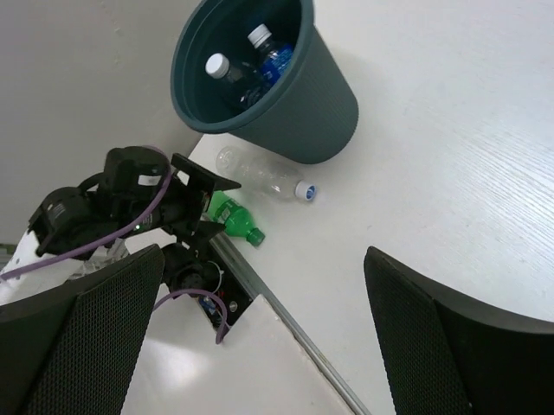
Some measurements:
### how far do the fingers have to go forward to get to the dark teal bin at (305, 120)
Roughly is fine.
Looks like 31 centimetres.

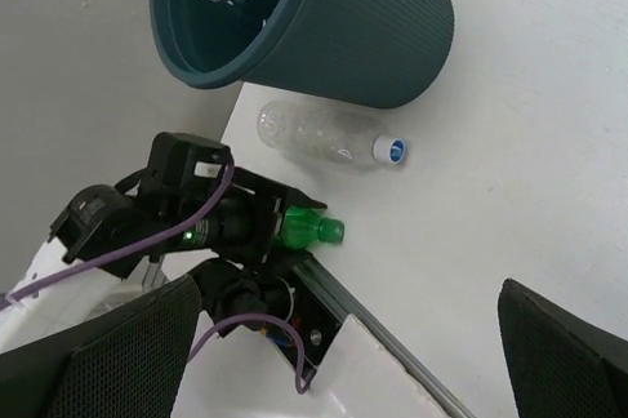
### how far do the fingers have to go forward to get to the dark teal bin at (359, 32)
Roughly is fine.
Looks like 32 centimetres.

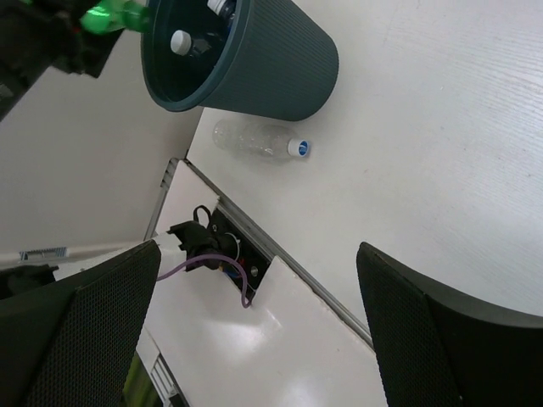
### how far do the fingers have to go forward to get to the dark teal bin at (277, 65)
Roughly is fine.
Looks like 34 centimetres.

